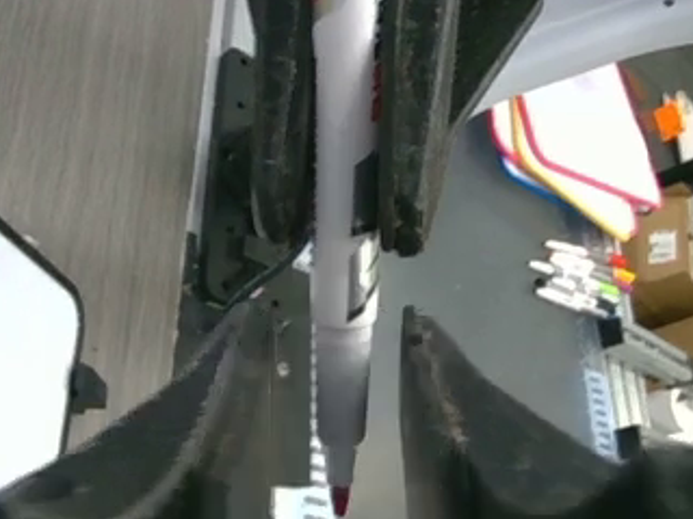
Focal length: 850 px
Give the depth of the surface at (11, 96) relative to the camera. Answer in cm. About 47.3 cm from the camera.
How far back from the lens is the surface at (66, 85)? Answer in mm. Estimated at 503 mm.
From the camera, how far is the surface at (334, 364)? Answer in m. The surface at (334, 364) sits about 0.129 m away.
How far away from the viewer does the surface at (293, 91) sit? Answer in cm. Somewhere near 11.3 cm.
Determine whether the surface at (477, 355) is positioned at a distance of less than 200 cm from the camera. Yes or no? Yes
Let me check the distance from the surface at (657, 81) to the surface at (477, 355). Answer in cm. Just about 292.5 cm.
